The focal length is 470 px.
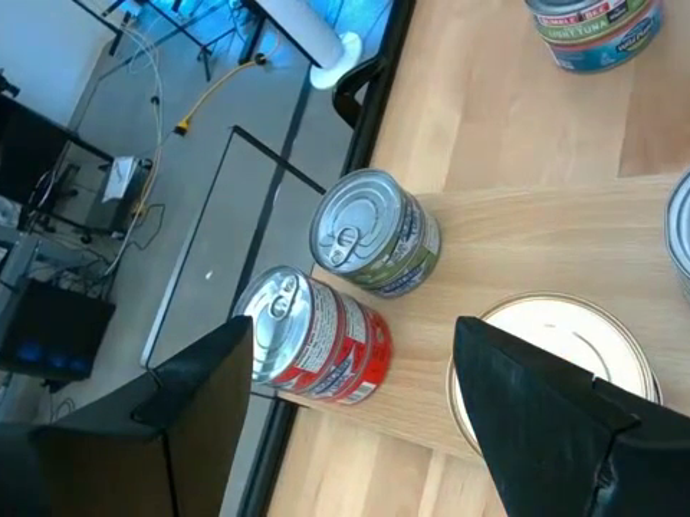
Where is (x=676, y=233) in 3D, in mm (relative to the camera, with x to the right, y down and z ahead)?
(151, -11, 224)

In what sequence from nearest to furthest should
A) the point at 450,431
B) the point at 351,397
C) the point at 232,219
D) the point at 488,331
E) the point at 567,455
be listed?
the point at 567,455 → the point at 488,331 → the point at 450,431 → the point at 351,397 → the point at 232,219

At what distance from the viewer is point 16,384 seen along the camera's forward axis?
257.5 cm

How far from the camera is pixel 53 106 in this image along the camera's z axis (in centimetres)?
380.6

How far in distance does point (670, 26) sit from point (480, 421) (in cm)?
42.0

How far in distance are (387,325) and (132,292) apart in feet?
8.07

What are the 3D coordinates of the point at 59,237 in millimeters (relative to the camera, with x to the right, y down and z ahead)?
(-1941, -142, 3007)

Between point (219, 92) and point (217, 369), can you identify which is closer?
point (217, 369)

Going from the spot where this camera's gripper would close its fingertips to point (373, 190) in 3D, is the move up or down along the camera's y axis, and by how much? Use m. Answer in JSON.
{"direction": "up", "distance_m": 0.071}

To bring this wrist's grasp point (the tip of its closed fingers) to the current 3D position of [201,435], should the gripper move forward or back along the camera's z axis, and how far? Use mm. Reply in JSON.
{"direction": "back", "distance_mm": 39}

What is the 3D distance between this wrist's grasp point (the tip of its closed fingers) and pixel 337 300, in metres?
0.22

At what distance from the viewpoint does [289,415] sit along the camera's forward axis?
449 millimetres

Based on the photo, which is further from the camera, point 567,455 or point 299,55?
point 299,55

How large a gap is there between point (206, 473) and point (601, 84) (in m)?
0.43

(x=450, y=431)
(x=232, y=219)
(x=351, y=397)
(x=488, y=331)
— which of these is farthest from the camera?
(x=232, y=219)

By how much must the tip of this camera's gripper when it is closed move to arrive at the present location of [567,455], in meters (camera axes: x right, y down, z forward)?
(0.030, 0.008, -0.042)

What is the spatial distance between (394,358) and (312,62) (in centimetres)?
211.8

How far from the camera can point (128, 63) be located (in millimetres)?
4041

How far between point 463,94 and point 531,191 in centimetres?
18.0

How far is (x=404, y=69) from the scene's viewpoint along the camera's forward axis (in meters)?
0.55

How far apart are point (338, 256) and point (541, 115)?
8.83 inches

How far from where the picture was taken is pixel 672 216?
0.23 metres

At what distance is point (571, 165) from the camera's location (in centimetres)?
38.5

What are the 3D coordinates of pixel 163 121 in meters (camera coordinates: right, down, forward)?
(-1.264, -0.953, 3.140)

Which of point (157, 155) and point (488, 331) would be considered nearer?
point (488, 331)

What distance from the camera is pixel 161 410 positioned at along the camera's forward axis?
61mm

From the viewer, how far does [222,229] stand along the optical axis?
2.21 metres
